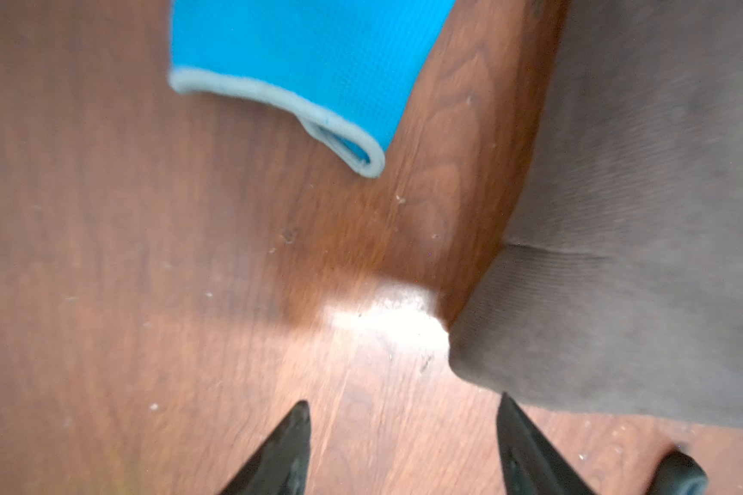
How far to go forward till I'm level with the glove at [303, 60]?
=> 3.6 centimetres
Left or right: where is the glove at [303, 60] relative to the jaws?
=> Left
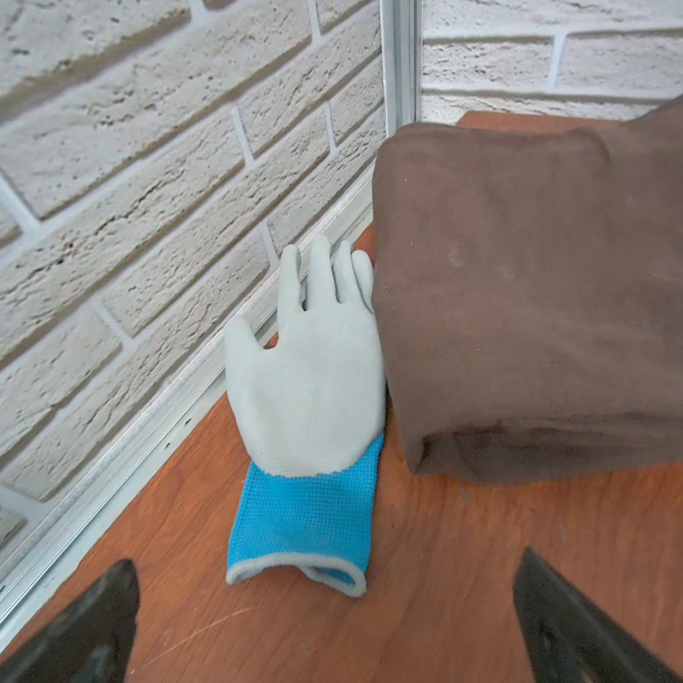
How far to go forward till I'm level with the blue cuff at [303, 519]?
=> 6.7 centimetres
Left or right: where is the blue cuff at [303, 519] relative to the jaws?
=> Left
